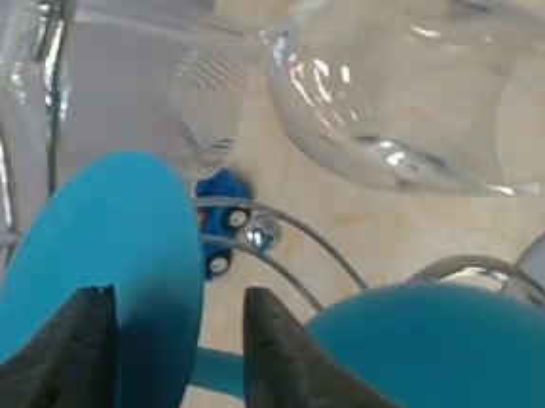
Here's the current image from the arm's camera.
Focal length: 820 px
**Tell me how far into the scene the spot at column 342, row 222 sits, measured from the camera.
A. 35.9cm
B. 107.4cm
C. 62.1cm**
C

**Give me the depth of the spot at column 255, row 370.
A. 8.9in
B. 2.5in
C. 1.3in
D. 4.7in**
D

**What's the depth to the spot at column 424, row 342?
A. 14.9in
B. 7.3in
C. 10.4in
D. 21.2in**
B

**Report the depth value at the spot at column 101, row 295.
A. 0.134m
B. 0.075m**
A

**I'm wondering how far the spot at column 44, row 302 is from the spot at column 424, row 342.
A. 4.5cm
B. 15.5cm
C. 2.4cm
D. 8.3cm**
D

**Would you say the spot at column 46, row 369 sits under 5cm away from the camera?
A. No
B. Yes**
A

